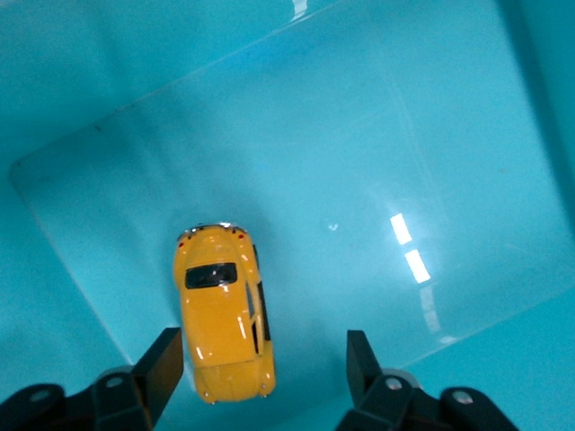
Where is the turquoise bin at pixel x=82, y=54 relative to my fingertips, in my own frame? Give it in inches. -> left by 2.7 inches, up by 4.9 inches and back by 0.7 inches
Would the tool's pointing direction hit within 1.4 inches of the yellow beetle car? -> yes
how far till the fingertips are even with the yellow beetle car
Give it in inches. -> approximately 0.4 inches
